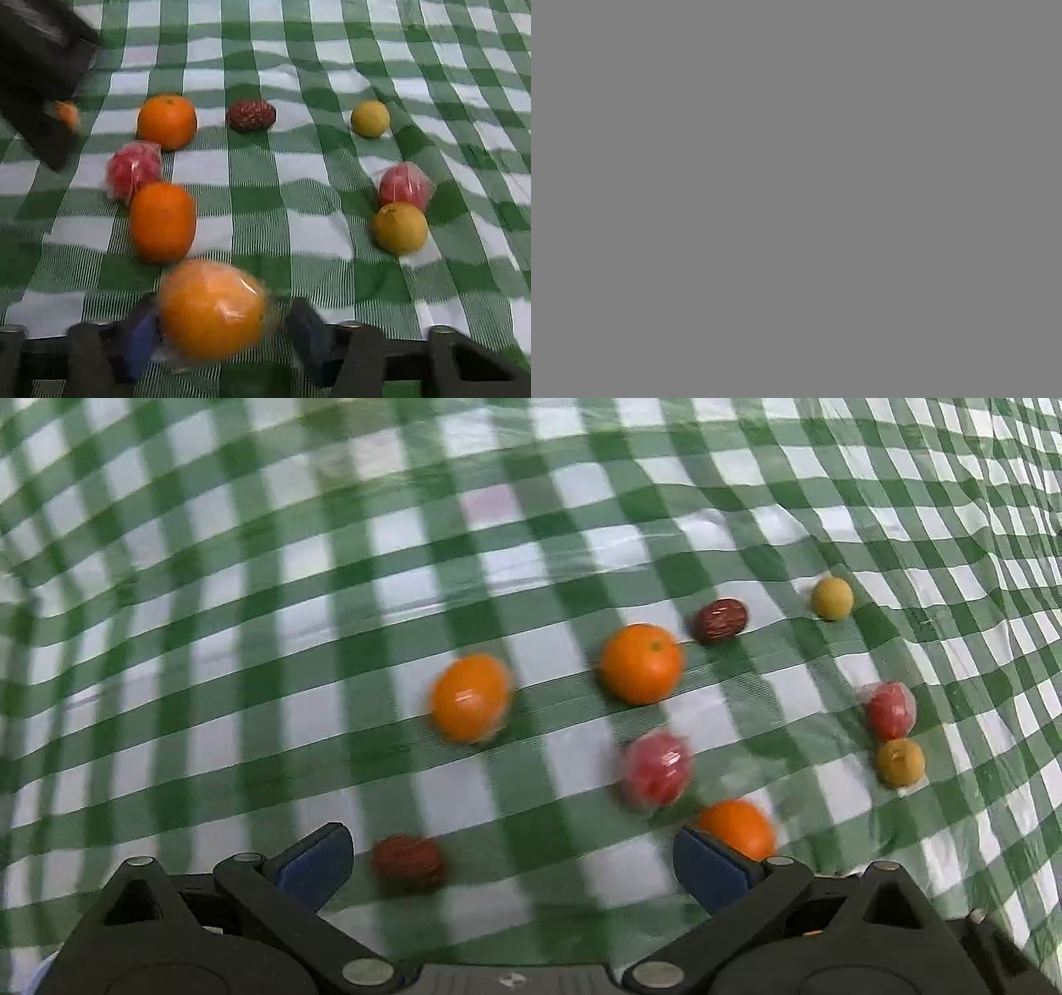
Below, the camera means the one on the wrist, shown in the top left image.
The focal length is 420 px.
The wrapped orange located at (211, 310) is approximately 4 cm in width.
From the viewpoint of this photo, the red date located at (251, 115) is 26 cm away.
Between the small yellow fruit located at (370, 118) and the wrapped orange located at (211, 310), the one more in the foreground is the wrapped orange.
